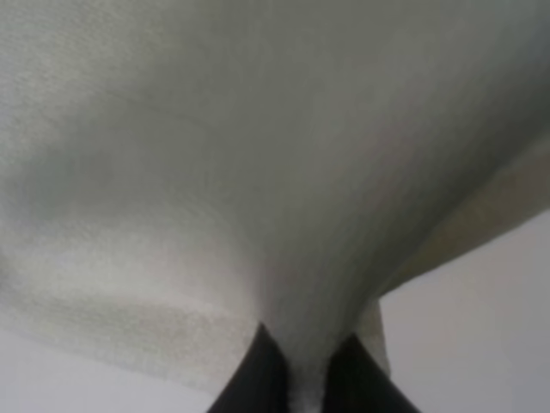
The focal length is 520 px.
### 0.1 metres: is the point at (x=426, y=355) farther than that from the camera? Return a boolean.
True

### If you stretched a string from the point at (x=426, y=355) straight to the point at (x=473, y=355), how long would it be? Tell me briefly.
Somewhere around 0.014 metres.

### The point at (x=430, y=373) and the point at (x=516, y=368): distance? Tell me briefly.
roughly 0.026 metres

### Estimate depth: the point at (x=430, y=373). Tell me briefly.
0.165 metres, roughly.

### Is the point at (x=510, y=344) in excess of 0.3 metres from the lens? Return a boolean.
False

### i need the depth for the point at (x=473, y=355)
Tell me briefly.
Around 0.163 metres.

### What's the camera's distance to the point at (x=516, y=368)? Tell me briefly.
Close to 0.163 metres.

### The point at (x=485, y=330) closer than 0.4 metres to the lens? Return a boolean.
True

